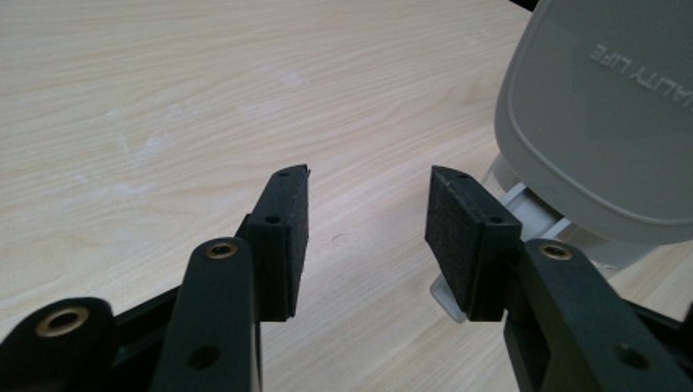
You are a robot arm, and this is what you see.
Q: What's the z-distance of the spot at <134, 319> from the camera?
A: 66 mm
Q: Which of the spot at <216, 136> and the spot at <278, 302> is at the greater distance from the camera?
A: The spot at <216, 136>
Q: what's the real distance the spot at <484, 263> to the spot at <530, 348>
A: 19 mm
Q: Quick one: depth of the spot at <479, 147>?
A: 297 mm
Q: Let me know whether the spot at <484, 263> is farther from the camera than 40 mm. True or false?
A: True
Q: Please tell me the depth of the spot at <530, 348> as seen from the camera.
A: 70 mm
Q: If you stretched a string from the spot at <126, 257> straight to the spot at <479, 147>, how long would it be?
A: 264 mm
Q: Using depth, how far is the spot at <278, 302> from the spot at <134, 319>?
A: 30 mm
